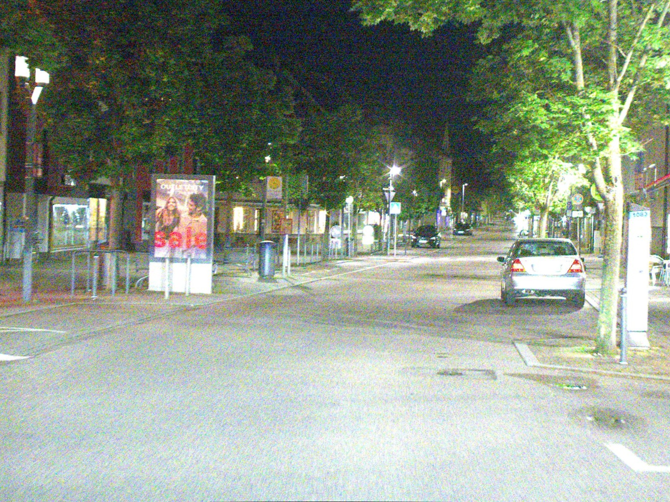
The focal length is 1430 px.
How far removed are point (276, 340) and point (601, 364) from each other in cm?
476

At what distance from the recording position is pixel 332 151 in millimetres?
65768

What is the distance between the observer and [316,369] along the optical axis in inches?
620

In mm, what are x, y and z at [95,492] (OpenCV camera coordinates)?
(-1381, 1383, 8256)

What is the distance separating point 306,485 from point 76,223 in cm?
4921

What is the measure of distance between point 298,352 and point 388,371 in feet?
7.62

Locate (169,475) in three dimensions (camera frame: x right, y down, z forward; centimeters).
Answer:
(-102, 138, 886)

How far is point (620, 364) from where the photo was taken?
16.9 m

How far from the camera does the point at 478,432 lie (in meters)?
11.0

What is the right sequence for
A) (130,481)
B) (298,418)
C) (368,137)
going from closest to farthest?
(130,481) → (298,418) → (368,137)

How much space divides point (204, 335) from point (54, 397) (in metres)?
7.81

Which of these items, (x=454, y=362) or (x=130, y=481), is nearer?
(x=130, y=481)

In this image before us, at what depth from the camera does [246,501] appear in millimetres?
8011

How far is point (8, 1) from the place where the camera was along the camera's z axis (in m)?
18.5

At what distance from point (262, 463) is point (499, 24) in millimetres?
11154

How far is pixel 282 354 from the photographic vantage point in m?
17.3

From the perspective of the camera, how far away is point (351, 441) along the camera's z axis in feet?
34.1

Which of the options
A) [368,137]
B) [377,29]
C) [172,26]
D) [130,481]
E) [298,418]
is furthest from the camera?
[368,137]

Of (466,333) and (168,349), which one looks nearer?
(168,349)

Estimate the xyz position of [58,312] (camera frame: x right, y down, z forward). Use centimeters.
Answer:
(-464, 103, 2405)

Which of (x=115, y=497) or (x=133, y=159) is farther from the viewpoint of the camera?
(x=133, y=159)

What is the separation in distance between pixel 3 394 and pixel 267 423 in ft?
9.05

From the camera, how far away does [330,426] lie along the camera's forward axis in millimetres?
11177
